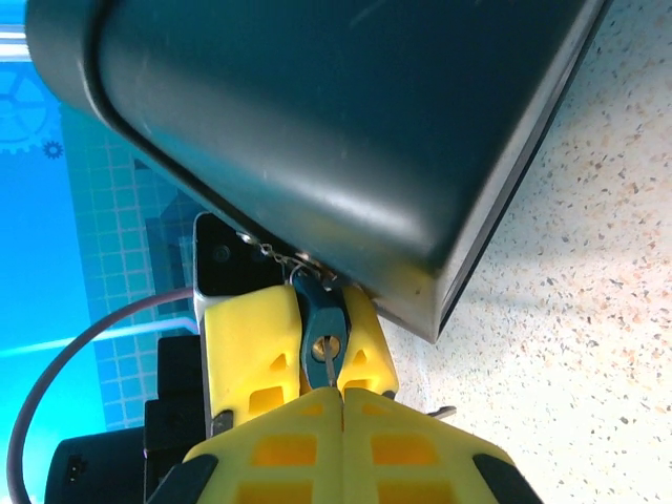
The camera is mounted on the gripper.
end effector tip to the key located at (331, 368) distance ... 0.9 in
